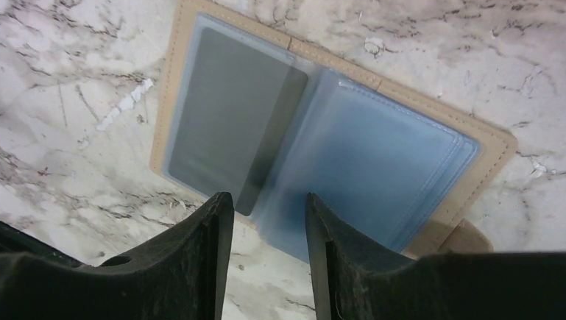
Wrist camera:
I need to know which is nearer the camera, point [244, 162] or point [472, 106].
point [472, 106]
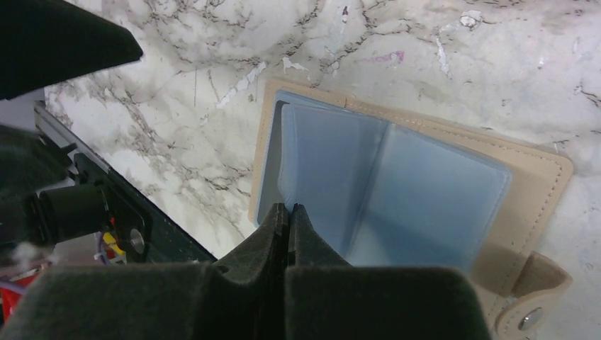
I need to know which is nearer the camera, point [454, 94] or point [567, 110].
point [567, 110]
